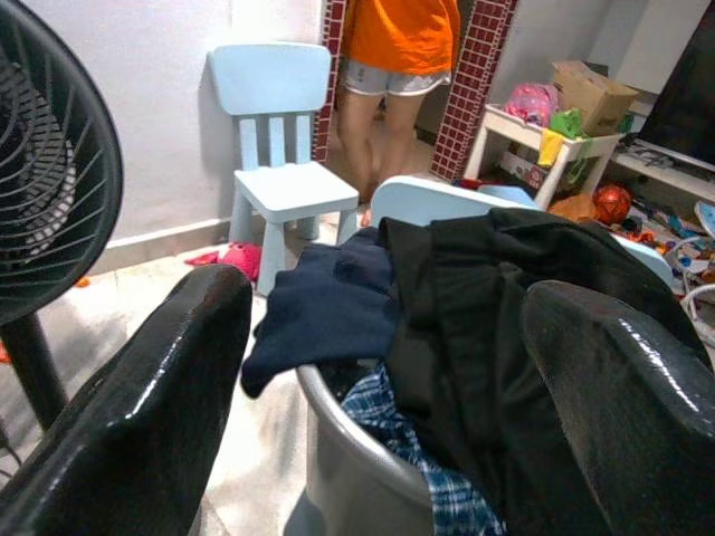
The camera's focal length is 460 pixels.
Depth comparison of the spot at (448, 481) and the spot at (88, 179): the farther is the spot at (88, 179).
The camera sees the spot at (92, 140) at a depth of 349 mm.
From the spot at (638, 394) to the spot at (349, 220) it is 1326 mm.
In this photo, of the spot at (349, 220) and the spot at (44, 146), the one closer to the camera is the spot at (44, 146).
